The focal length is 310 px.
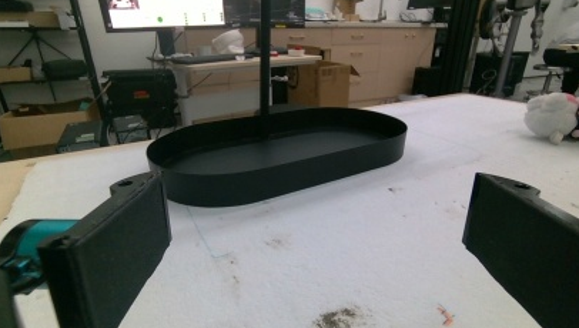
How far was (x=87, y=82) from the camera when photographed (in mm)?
2568

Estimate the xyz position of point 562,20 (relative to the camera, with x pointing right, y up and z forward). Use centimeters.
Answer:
(303.0, 159.1, 347.6)

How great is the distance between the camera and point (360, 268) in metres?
0.190

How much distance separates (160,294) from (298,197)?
0.446 feet

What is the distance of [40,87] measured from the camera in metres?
2.458

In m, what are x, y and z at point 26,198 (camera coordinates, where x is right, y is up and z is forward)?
(-0.239, -0.032, 0.275)

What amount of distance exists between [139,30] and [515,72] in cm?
393.1

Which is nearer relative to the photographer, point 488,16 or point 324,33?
point 324,33

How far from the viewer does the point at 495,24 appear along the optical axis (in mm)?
3042

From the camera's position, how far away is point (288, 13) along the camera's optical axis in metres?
1.742

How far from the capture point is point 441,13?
121.91 inches

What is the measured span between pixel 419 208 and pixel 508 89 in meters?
4.076

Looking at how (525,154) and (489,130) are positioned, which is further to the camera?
(489,130)

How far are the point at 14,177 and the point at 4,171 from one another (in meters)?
0.031

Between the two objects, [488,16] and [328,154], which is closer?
[328,154]

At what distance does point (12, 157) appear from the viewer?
206.1 centimetres

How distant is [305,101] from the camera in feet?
8.470
